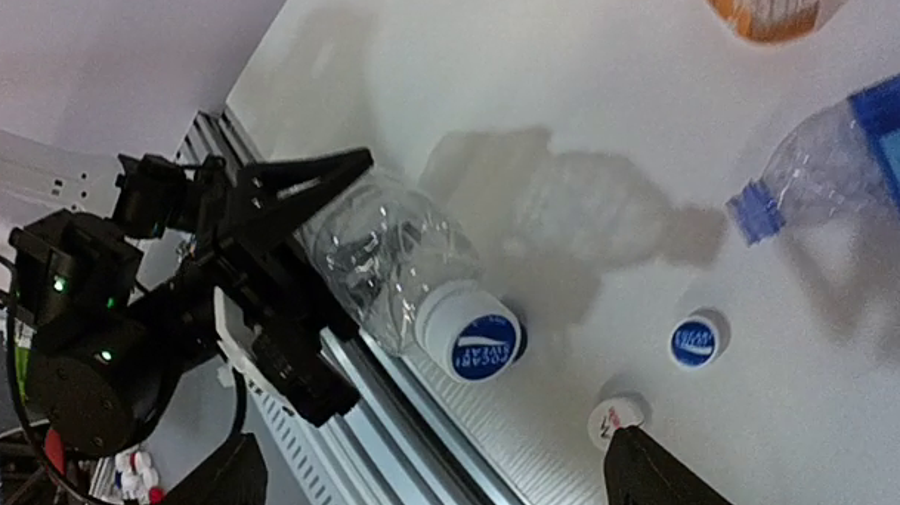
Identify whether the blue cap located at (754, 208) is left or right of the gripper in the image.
right
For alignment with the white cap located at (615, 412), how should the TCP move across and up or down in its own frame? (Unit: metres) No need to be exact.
right: 0.10 metres, down: 0.12 metres
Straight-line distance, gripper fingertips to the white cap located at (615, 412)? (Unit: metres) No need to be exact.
0.20 metres
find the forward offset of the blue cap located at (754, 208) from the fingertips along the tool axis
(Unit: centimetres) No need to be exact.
14 centimetres
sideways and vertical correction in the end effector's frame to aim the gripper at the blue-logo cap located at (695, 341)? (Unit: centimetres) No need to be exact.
right: 14 centimetres, down: 8 centimetres
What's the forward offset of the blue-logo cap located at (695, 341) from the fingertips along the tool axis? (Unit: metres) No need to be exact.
0.12 metres
